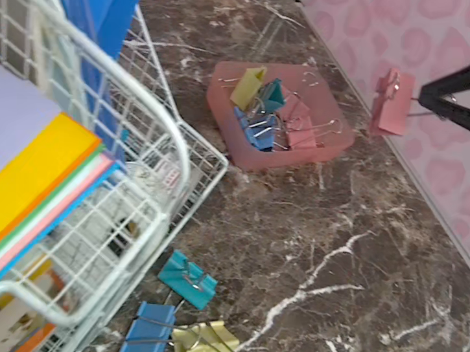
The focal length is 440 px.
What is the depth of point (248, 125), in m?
0.522
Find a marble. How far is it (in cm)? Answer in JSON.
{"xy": [363, 318], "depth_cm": 48.4}
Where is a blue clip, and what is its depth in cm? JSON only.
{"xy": [199, 288], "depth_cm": 36.4}
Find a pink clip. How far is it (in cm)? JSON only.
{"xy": [393, 99], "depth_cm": 35.6}
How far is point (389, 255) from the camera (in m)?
0.556
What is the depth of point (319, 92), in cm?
60.3
